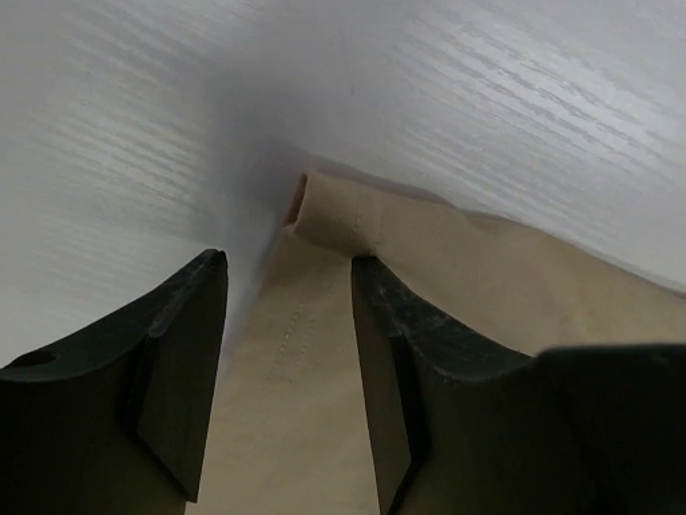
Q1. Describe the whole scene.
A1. A tan piece of fabric with stitched seams lies on a pale surface with a wood-grain texture, with part of it folded over. Two dark gripper jaws reach in from the bottom of the view, one on each side of the fabric's left edge. The lighting is fairly dim, with soft reflections on the surface.

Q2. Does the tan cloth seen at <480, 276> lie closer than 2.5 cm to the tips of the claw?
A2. no

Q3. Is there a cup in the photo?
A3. No, there is no cup in view.

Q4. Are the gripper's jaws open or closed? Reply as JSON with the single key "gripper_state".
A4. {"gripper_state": "open"}

